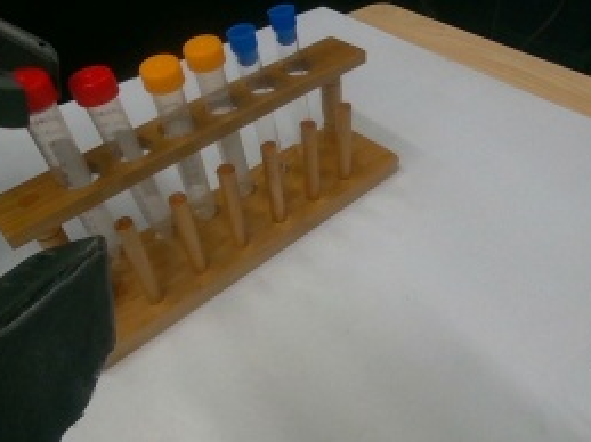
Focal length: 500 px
Given 20 centimeters, is point <494, 219> nearer the camera than that?
No.
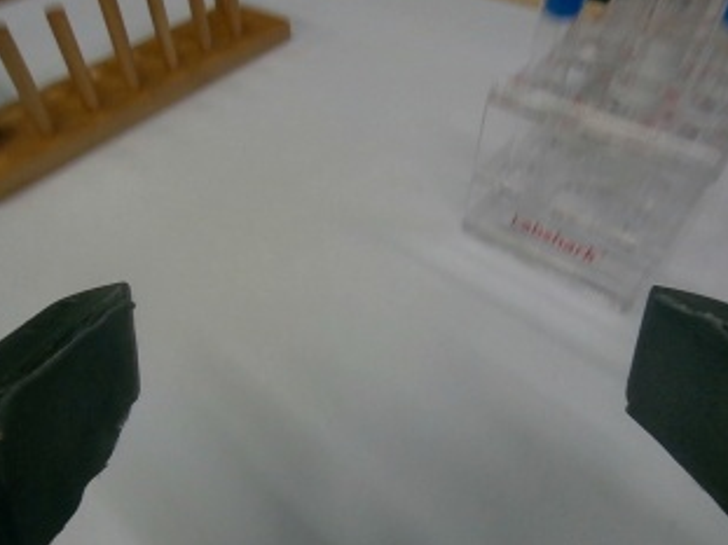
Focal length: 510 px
Given 15 centimeters, is point <340, 284> nearer the camera than that?
No.
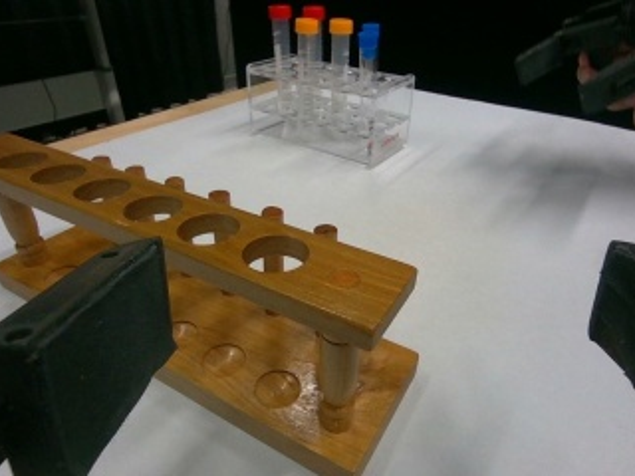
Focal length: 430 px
Given 30 centimeters, is point <169, 197> nearer the camera than that?
Yes.
